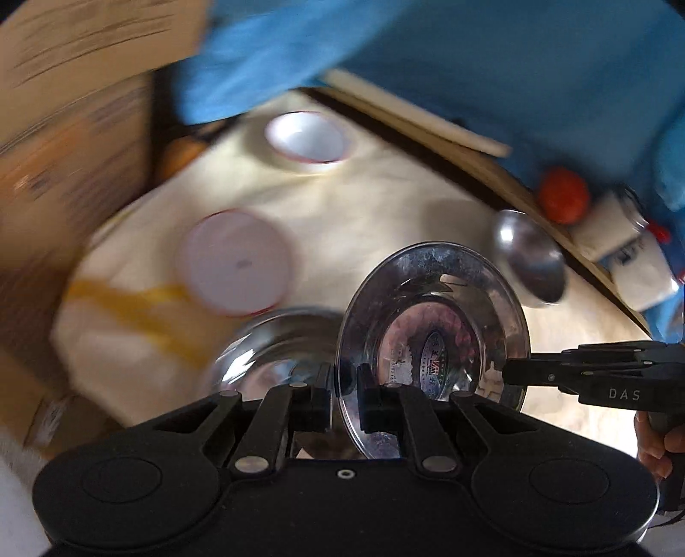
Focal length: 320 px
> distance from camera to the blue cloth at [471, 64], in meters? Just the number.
0.276
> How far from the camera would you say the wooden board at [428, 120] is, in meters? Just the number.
0.310
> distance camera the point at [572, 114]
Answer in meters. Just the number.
0.256
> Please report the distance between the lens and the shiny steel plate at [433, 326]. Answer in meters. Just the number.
0.185
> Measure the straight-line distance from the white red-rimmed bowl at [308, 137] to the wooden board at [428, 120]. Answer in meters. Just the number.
0.138
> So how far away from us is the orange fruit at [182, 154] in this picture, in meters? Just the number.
0.235
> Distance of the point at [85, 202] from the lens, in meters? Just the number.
0.171
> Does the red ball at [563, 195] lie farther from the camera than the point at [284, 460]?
yes
